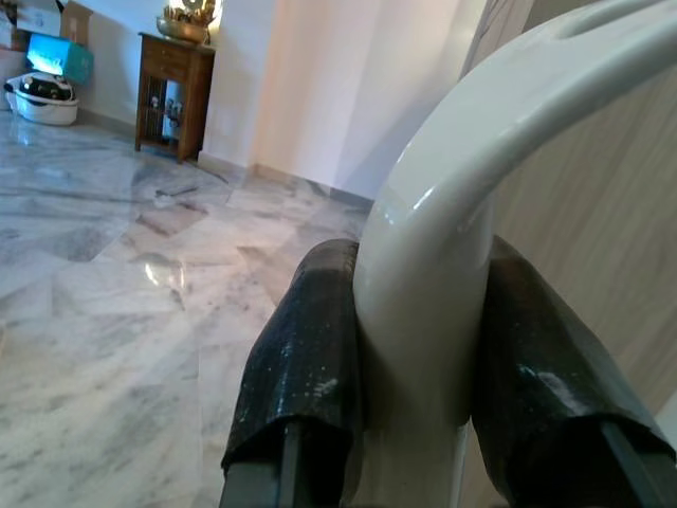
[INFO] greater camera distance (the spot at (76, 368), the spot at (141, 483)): the spot at (76, 368)
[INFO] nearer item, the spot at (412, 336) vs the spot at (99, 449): the spot at (412, 336)
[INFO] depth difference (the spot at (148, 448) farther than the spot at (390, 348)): 84.3 cm
